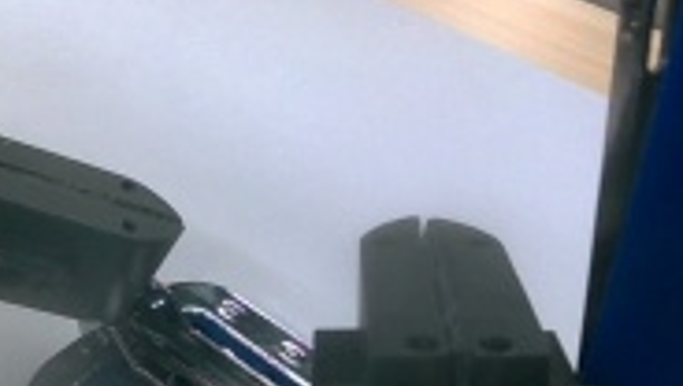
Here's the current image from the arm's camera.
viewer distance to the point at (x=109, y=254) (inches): 5.6
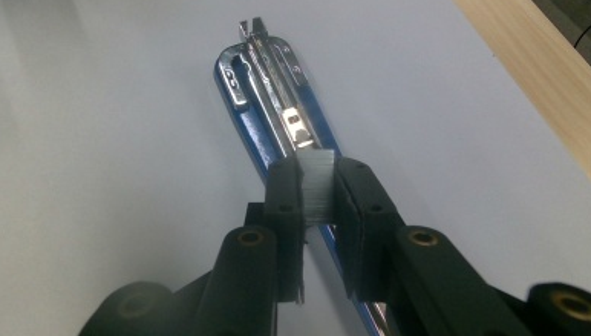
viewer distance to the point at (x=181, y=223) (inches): 7.8
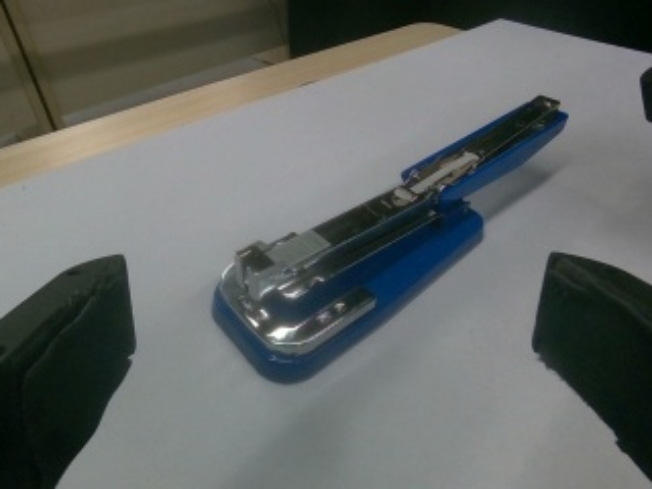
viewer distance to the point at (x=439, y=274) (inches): 8.2
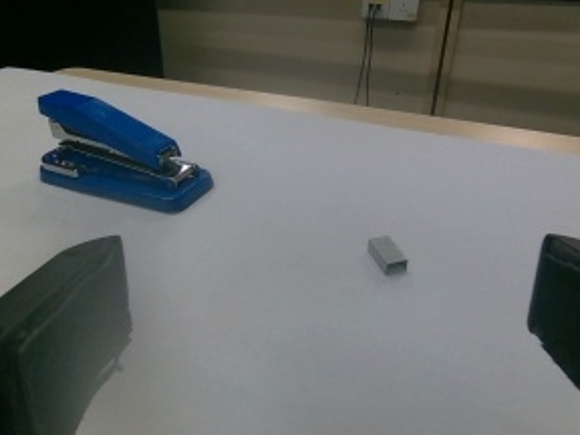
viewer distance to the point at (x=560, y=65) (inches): 49.6
